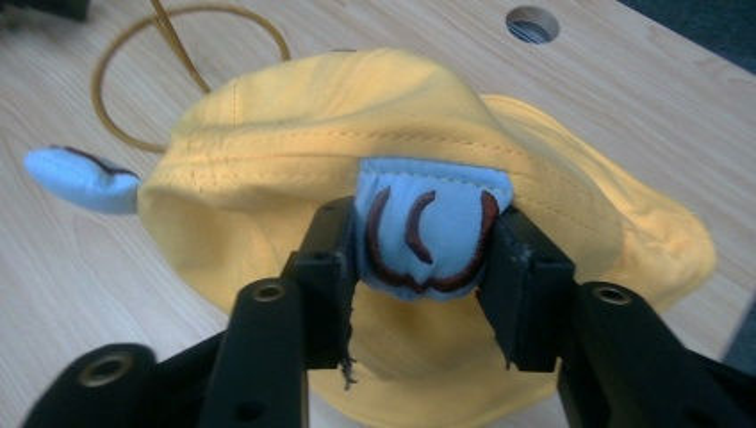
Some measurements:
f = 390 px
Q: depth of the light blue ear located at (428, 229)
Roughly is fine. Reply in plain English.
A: The light blue ear located at (428, 229) has a depth from the camera of 9 cm.
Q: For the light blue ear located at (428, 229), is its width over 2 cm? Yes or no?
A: yes
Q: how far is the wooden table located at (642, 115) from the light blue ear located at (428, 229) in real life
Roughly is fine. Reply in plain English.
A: distance from the light blue ear located at (428, 229) to the wooden table located at (642, 115) is roughly 32 cm
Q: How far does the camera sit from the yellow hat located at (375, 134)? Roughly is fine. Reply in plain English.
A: The estimated depth of the yellow hat located at (375, 134) from the camera is 10 cm.
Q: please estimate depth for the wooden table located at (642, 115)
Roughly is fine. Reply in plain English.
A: The estimated depth of the wooden table located at (642, 115) from the camera is 32 cm.
